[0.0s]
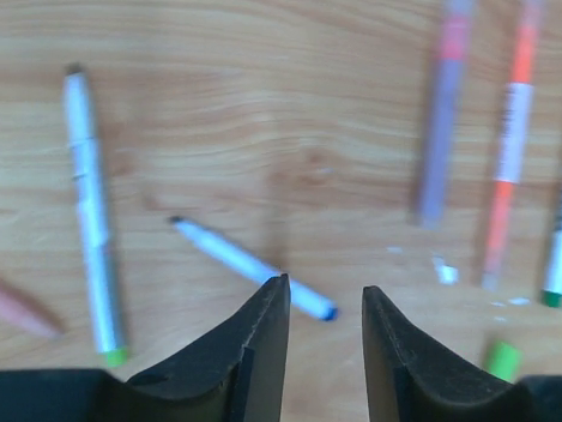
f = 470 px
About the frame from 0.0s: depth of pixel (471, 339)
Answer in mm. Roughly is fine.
223

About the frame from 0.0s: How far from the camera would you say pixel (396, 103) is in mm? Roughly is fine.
226

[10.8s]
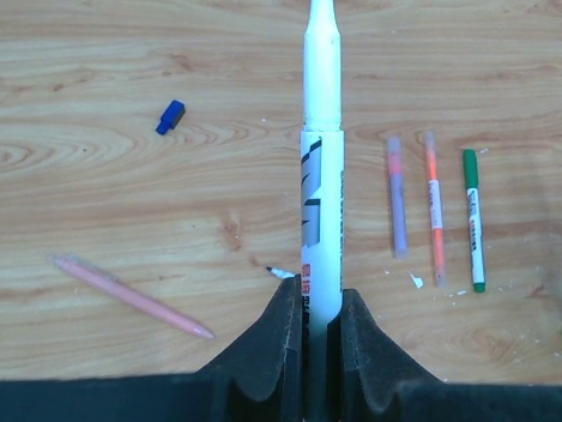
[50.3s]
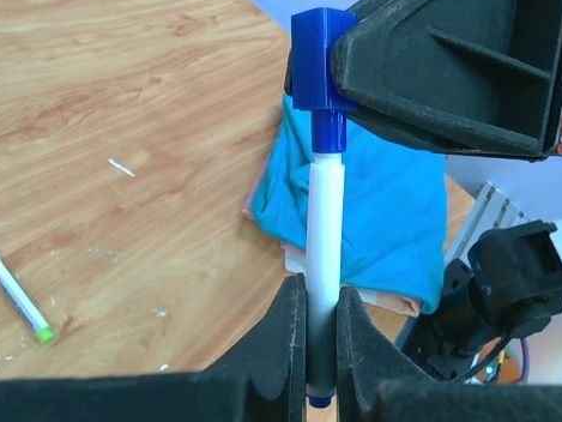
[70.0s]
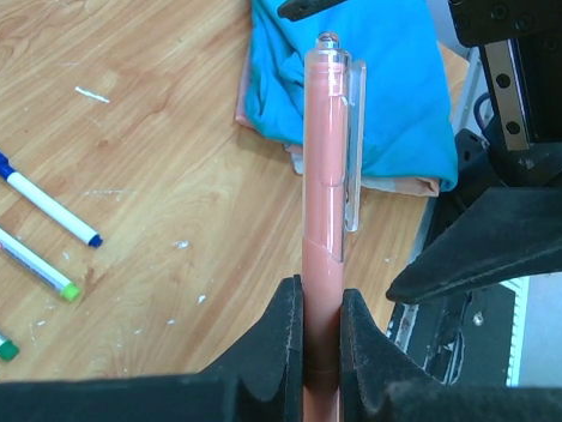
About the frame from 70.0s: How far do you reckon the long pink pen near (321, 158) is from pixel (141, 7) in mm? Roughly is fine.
409

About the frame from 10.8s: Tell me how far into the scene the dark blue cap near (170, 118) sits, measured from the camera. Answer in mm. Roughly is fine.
434

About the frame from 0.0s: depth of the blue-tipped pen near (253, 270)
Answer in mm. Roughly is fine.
214

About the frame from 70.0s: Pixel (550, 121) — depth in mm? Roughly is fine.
176

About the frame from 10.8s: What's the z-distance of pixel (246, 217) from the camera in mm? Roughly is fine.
416

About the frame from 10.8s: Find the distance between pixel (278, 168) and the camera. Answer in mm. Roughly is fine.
436

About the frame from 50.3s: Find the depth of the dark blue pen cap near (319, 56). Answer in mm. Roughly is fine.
109

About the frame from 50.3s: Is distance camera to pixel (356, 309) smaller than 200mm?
yes

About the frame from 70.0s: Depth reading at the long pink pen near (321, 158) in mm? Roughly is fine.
115

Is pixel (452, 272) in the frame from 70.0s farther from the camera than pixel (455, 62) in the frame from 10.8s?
no

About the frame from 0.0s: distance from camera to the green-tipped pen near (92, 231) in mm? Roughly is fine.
211

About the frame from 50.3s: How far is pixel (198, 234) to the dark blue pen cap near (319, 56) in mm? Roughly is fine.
334

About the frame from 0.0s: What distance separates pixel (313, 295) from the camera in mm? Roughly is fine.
214

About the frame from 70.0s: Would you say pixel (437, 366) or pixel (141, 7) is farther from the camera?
pixel (141, 7)

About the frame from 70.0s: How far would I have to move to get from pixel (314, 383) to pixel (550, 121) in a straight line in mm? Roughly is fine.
151

